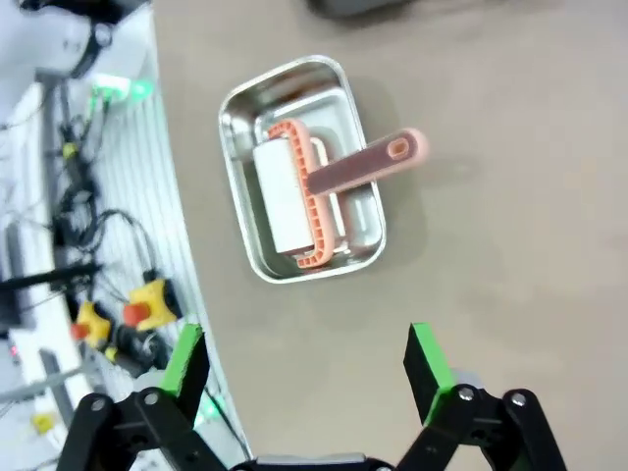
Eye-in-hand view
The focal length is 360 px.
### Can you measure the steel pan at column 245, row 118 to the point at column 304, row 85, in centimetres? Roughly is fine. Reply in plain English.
The distance separating the steel pan at column 245, row 118 and the point at column 304, row 85 is roughly 7 centimetres.

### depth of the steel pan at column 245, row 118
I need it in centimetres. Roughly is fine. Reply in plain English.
The steel pan at column 245, row 118 lies at roughly 34 centimetres from the camera.

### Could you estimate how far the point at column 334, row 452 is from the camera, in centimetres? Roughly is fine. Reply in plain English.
The point at column 334, row 452 is at a depth of 37 centimetres.

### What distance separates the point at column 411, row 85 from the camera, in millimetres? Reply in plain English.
Looking through the camera, the point at column 411, row 85 is about 307 millimetres away.

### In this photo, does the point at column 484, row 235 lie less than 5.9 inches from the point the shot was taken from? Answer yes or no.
no

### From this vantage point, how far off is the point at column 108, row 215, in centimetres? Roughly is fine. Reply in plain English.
From the lens, the point at column 108, row 215 is about 67 centimetres away.

